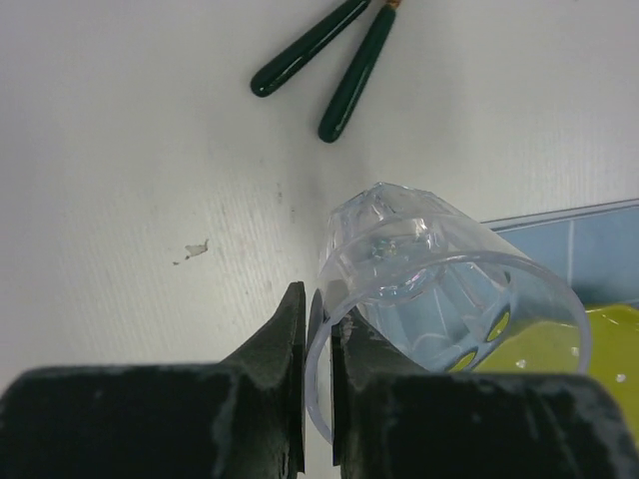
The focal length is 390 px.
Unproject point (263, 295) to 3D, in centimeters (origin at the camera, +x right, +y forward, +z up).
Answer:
(-4.3, 26.7, -3.9)

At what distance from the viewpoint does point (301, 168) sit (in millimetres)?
246

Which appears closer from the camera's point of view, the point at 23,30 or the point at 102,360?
the point at 23,30

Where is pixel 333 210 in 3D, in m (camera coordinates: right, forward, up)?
(0.005, 0.255, 0.019)

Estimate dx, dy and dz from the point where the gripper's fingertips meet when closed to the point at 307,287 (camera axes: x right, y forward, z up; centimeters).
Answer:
(-1.0, 11.9, -1.5)

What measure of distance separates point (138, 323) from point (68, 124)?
134 millimetres

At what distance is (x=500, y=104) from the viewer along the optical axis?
0.805ft

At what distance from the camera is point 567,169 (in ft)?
0.86

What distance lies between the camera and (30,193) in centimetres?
23.6

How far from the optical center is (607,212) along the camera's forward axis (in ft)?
0.89

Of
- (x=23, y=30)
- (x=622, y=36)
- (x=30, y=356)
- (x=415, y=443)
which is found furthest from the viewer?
(x=30, y=356)

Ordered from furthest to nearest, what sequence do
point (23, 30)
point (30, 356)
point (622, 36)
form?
point (30, 356), point (622, 36), point (23, 30)

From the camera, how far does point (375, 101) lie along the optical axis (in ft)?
0.78

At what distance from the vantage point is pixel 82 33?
216mm

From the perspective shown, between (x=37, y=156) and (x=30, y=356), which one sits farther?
(x=30, y=356)

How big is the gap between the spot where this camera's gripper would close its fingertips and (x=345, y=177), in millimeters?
118

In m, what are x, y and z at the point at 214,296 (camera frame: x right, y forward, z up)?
(-0.076, 0.265, -0.040)

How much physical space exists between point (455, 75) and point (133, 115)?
0.20m

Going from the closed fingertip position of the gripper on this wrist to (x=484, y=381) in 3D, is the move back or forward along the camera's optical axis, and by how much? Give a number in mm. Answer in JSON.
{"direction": "back", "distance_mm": 116}

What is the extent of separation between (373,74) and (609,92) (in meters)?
0.15

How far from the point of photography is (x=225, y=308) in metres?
0.27

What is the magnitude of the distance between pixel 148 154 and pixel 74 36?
0.239ft

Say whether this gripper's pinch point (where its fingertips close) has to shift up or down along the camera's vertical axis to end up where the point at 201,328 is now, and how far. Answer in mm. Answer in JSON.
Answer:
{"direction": "down", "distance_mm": 44}

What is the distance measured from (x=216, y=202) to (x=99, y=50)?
106mm

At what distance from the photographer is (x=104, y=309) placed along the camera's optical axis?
261 millimetres

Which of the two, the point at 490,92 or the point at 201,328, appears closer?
the point at 490,92

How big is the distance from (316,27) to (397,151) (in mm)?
87
